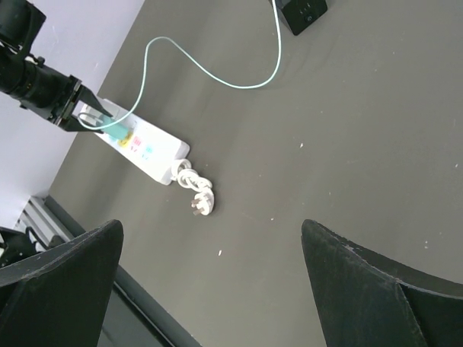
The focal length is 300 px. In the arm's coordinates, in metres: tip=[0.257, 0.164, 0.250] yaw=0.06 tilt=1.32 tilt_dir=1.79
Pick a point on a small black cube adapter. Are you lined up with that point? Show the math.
Small black cube adapter: pixel (298, 14)
Going straight down, the gripper lands at: (328, 273)
Offset right in the image: about 0.019 m (as if seen from straight overhead; perspective puts the point's pixel left of the landing spot)
Offset up in the image: about 0.357 m
Image right, in the arm's axes = (cos(yaw), sin(yaw)) = (cos(0.06), sin(0.06)) = (0.998, 0.060)
Image up, in the arm's axes = (-sin(yaw), cos(yaw)) = (-0.060, 0.998)
Move = offset right * image right + offset up * image up = 0.019 * (0.998, 0.060) + 0.357 * (-0.060, 0.998) = (-0.002, 0.357) m
New position = tip + move = (0.257, 0.164) + (-0.002, 0.357) = (0.255, 0.521) m
Length of the move = sqrt((-0.002)^2 + 0.357^2) = 0.357 m
Lined up (within 0.02 m)? 0.357 >= 0.02, so no
